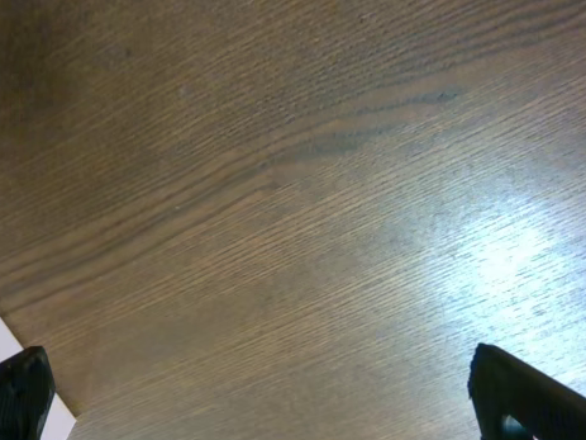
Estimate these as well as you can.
closest between the spot at pixel x=408, y=81 and the spot at pixel x=223, y=367 ... the spot at pixel x=408, y=81
the spot at pixel x=163, y=119 observed depth ... 19 cm
nearer of the spot at pixel x=258, y=193 and the spot at pixel x=41, y=378 ... the spot at pixel x=41, y=378
